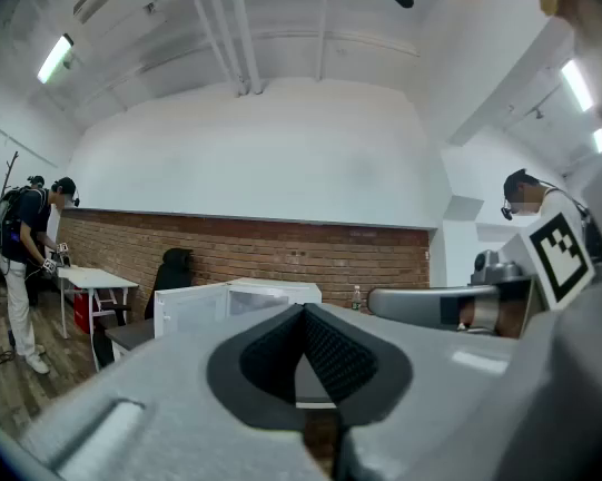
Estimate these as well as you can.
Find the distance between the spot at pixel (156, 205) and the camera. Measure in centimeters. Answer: The distance between the lens and the spot at pixel (156, 205) is 120.0 cm.
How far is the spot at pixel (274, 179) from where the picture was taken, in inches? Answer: The estimated depth of the spot at pixel (274, 179) from the camera is 47.1 in.
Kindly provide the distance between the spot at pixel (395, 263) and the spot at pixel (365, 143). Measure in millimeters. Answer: A string stretched from the spot at pixel (395, 263) to the spot at pixel (365, 143) would measure 1034 mm.
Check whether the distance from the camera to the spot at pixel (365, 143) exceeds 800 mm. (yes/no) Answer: yes
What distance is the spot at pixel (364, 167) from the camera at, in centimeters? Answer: In camera coordinates, the spot at pixel (364, 167) has a depth of 119.9 cm.
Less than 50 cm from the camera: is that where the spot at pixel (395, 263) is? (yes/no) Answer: no
